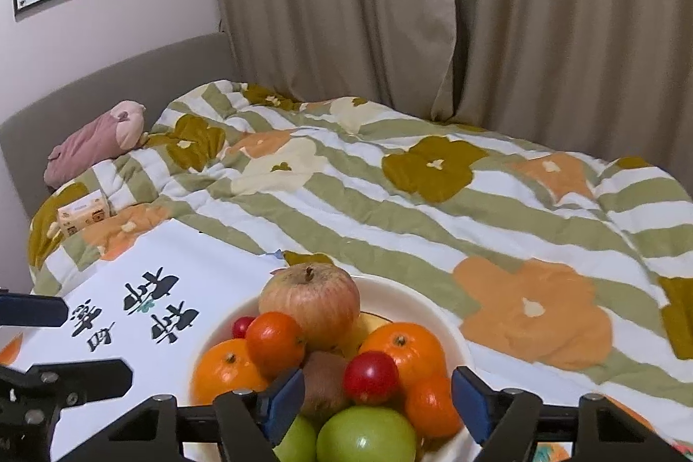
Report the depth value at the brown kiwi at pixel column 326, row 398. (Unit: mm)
202 mm.
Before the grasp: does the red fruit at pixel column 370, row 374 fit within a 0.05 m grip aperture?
Yep.
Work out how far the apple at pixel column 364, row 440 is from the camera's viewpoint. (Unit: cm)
18.2 cm.
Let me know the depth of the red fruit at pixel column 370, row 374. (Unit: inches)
7.9 in.
